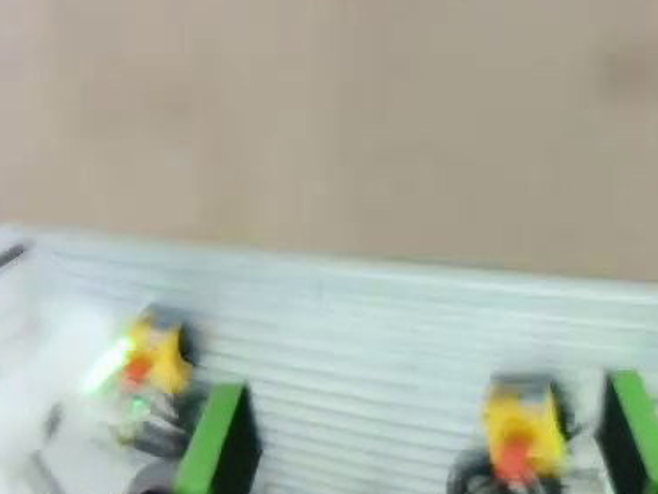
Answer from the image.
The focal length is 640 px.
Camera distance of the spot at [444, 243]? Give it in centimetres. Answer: ~46.4 cm
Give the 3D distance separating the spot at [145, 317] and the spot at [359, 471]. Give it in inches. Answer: ~14.3 in
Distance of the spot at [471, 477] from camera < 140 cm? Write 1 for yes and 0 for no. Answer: 1
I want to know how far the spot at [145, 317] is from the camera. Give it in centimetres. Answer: ~87.2 cm
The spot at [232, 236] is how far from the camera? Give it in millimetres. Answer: ~555 mm
